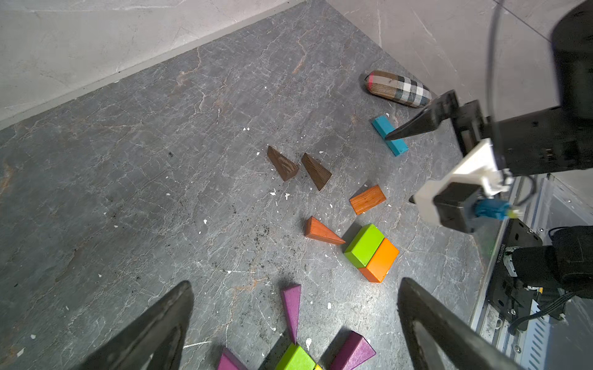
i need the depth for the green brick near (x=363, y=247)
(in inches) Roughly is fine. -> Estimated at 13 inches.
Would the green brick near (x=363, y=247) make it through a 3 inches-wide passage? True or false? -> True.
